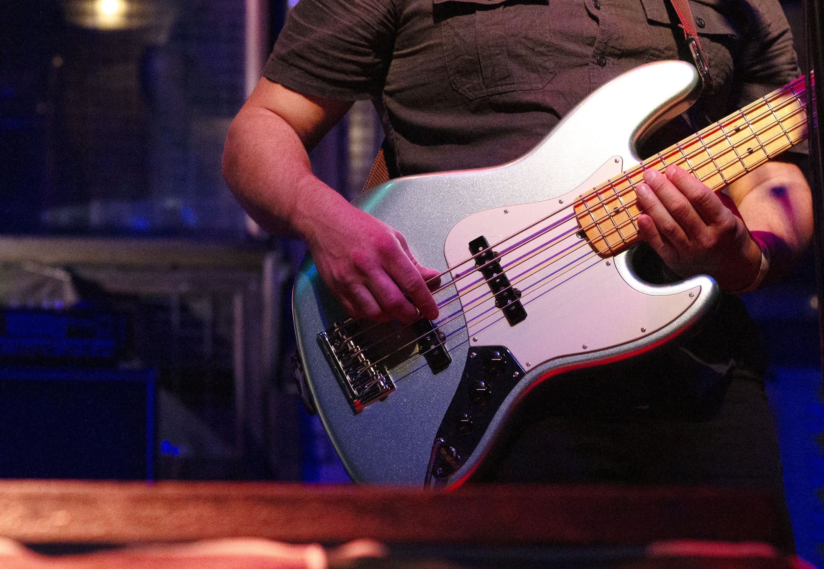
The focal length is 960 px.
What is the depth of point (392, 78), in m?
1.058
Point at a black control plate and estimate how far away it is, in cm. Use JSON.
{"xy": [475, 405], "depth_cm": 95.5}
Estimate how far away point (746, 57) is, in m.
1.092
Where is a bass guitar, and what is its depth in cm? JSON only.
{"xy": [519, 279], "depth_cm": 98.1}
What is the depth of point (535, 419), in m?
0.976
